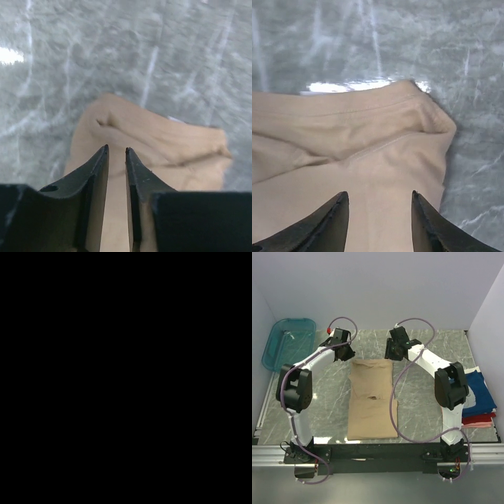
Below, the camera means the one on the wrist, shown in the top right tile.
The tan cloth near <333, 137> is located 108 millimeters from the end effector's fingertips.
